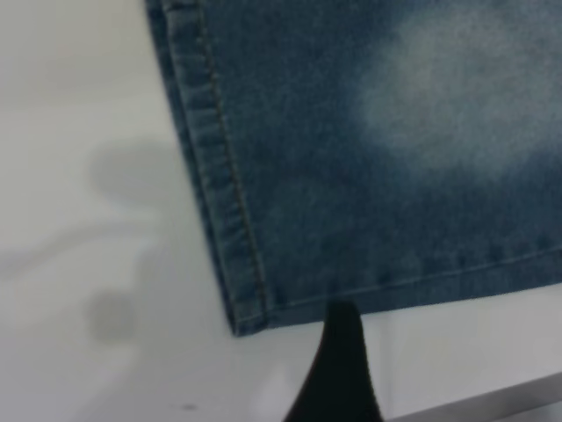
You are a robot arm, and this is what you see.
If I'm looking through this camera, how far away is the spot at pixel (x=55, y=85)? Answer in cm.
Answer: The spot at pixel (x=55, y=85) sits about 22.6 cm away.
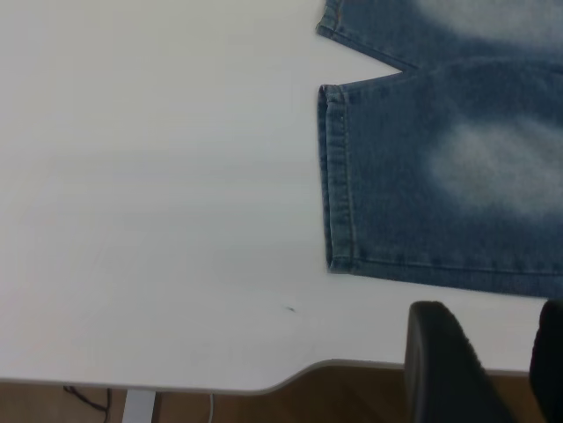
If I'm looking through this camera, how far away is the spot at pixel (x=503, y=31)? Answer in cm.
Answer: The spot at pixel (x=503, y=31) sits about 50.4 cm away.
